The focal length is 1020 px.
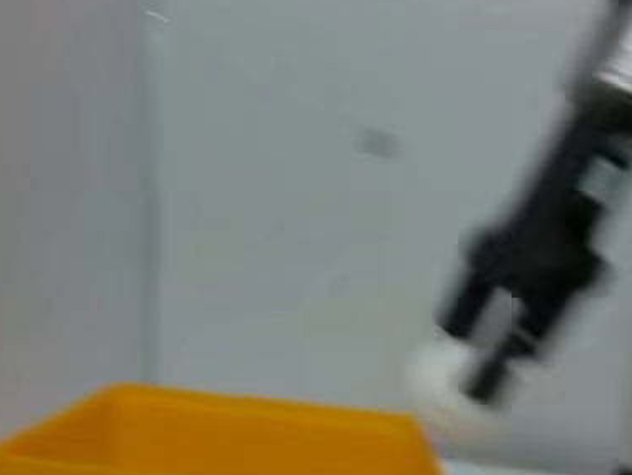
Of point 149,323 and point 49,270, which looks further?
point 149,323

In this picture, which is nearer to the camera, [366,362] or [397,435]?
[397,435]

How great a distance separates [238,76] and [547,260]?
439 mm

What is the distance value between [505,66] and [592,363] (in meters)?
0.24

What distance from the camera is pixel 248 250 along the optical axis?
880mm

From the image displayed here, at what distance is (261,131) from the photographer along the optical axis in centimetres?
86.6

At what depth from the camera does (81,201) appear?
0.77 m

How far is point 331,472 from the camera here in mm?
555

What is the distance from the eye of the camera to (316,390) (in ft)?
2.88

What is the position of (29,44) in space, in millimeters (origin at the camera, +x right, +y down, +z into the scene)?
(-197, -133, 694)

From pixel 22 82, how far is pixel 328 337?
338mm

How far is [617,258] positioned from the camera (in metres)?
0.82

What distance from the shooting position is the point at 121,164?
83.2 cm

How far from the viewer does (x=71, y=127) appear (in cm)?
75.4

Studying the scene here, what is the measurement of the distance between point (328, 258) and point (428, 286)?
0.09 meters

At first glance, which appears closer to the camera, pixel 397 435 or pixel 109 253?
pixel 397 435

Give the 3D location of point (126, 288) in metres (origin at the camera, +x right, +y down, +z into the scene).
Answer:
(-0.161, 0.043, 0.855)

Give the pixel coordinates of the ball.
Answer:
[458, 382]
